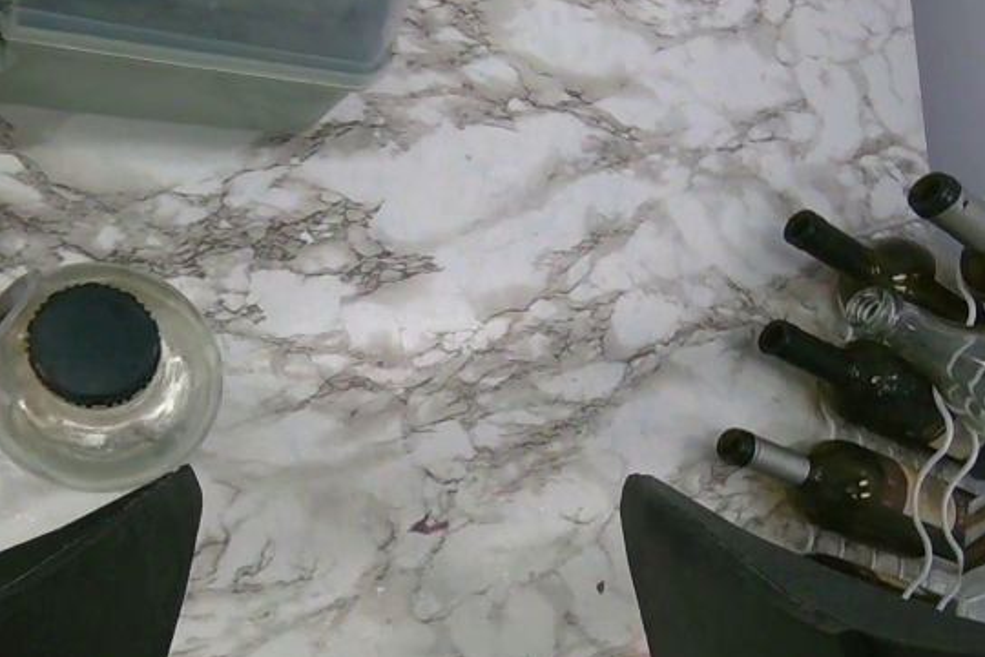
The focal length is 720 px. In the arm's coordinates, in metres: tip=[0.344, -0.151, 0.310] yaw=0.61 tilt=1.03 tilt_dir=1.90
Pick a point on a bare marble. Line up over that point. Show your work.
Bare marble: at (486, 294)
Where the gripper would land: (214, 474)
Offset right in the picture ≈ 0.175 m
Offset up in the picture ≈ 0.123 m
Picture right, in the arm's axes = (cos(yaw), sin(yaw)) = (cos(0.61), sin(0.61)) = (0.820, 0.573)
Picture up, in the arm's axes = (-sin(yaw), cos(yaw)) = (-0.573, 0.820)
Move = offset right × picture right + offset up × picture up = 0.175 × (0.820, 0.573) + 0.123 × (-0.573, 0.820) = (0.073, 0.201) m
Target = tip + move = (0.344, -0.151) + (0.073, 0.201) = (0.417, 0.050) m
Distance to move = √(0.073² + 0.201²) = 0.214 m
Lined up before moving (within 0.02 m)? 0.214 ≥ 0.02, so no
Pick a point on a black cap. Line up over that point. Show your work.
Black cap: at (93, 340)
Where the gripper would land: (214, 474)
Offset right in the picture ≈ -0.062 m
Offset up in the picture ≈ 0.034 m
Picture right, in the arm's axes = (cos(yaw), sin(yaw)) = (cos(0.61), sin(0.61)) = (0.820, 0.573)
Picture up, in the arm's axes = (-sin(yaw), cos(yaw)) = (-0.573, 0.820)
Move = offset right × picture right + offset up × picture up = -0.062 × (0.820, 0.573) + 0.034 × (-0.573, 0.820) = (-0.070, -0.008) m
Target = tip + move = (0.344, -0.151) + (-0.070, -0.008) = (0.274, -0.159) m
Distance to move = √((-0.070)² + (-0.008)²) = 0.070 m
Lined up before moving (within 0.02 m)? 0.070 ≥ 0.02, so no
